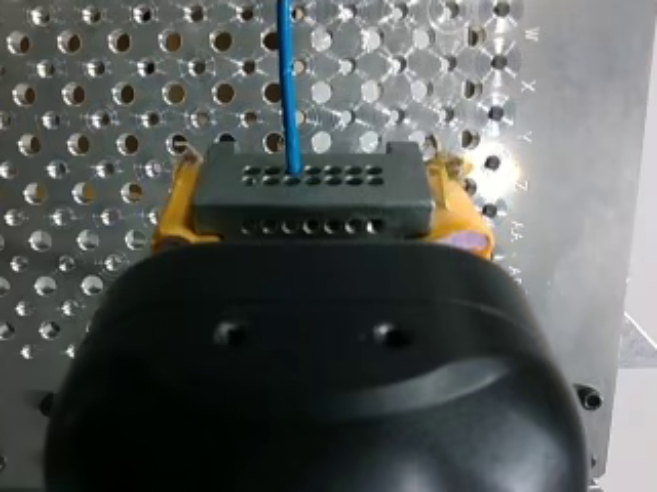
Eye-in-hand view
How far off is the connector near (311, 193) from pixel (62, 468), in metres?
0.068 m
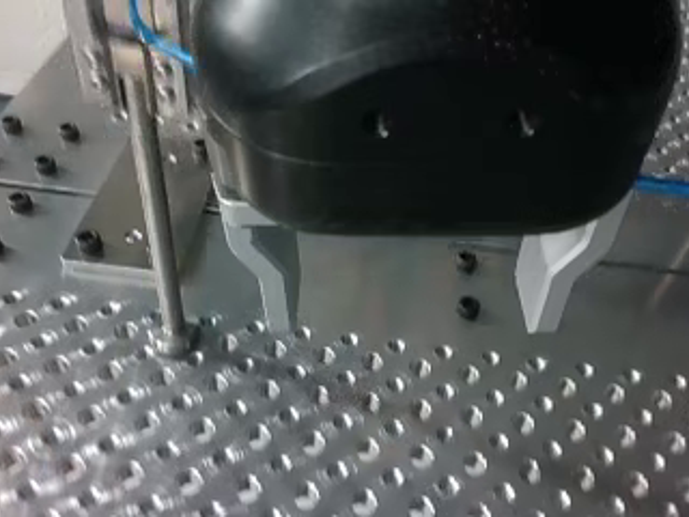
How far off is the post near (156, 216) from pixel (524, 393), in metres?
0.158 m
